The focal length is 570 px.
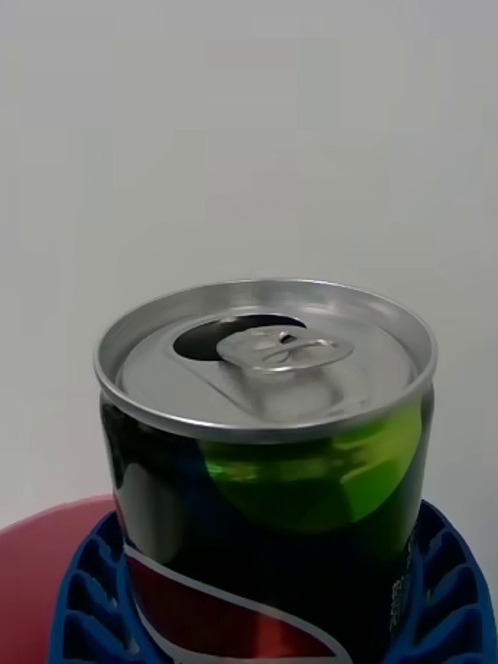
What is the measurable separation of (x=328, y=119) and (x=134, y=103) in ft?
0.370

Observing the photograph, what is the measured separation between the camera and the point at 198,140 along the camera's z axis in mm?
299

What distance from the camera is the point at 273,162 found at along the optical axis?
0.932ft

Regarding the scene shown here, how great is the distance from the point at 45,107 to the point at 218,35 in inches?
5.06

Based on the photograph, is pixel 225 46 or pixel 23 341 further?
pixel 23 341

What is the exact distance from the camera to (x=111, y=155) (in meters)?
0.331

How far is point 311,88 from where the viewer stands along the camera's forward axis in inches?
10.27

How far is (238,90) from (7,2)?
0.539ft

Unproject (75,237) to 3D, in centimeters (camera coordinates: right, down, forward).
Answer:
(-11.2, -6.1, 37.0)

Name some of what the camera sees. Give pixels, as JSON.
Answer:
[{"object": "aluminum can", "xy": [269, 501]}]

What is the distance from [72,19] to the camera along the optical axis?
305 mm

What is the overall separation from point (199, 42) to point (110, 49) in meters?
0.056

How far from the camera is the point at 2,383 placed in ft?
1.655

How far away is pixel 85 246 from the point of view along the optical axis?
1.208ft

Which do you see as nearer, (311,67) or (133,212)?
(311,67)

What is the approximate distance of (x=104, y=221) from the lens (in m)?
0.353

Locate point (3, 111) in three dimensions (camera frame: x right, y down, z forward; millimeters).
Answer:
(-159, -143, 368)

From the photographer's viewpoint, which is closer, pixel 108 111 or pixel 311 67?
pixel 311 67
